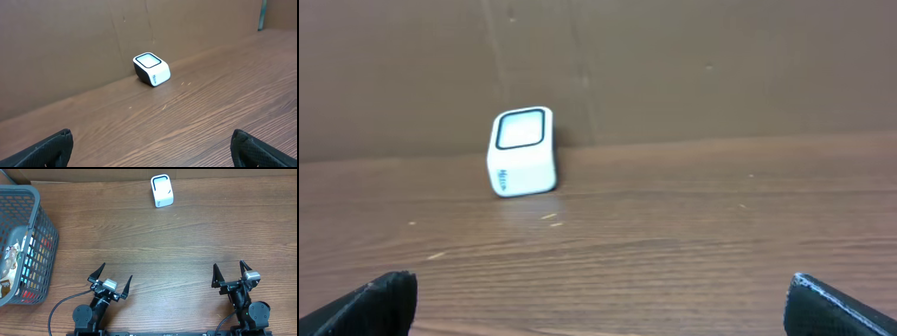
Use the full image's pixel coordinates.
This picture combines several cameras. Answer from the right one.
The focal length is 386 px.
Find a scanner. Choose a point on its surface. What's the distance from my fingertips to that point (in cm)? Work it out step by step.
Where the fingertips would meet: at (597, 294), depth ≈ 9.5 cm
Scanner: at (521, 151), depth ≈ 52.4 cm
Forward = object depth - fingertip depth = 52.4 - 9.5 = 42.9 cm
Right of the fingertips ≈ -10.2 cm
Down from the fingertips ≈ -3.6 cm
Distance = sqrt(forward^2 + right^2 + down^2) = sqrt(42.9^2 + (-10.2)^2 + (-3.6)^2) = 44.2 cm
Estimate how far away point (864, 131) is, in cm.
55.3
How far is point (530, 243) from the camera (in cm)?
43.6
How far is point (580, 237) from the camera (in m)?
0.431
